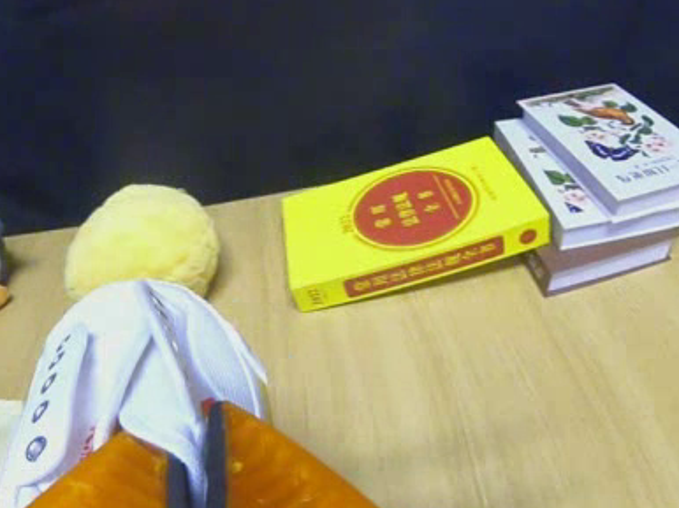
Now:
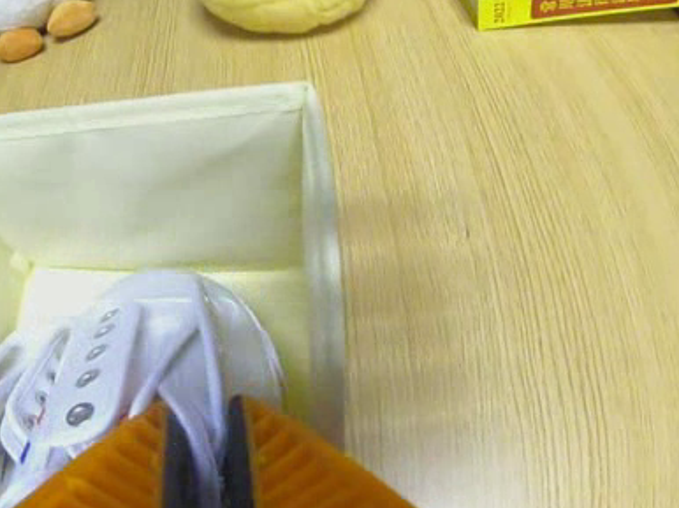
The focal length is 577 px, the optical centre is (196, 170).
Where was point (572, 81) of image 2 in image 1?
[373, 352]
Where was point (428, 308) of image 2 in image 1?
out of view
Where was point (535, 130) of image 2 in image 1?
[321, 404]
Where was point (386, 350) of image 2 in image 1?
out of view
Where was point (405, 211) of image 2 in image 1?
hidden
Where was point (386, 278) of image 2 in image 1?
out of view
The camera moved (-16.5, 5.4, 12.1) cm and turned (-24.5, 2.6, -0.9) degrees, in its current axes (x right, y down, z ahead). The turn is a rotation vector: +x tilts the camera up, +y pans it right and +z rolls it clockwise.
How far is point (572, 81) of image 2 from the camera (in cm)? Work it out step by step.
In image 1: (373, 352)
Lens distortion: too large to triangulate
Estimated depth ≈ 38.0 cm
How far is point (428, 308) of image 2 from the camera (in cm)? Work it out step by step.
In image 1: out of view, so can't triangulate
Estimated depth ≈ 30.9 cm
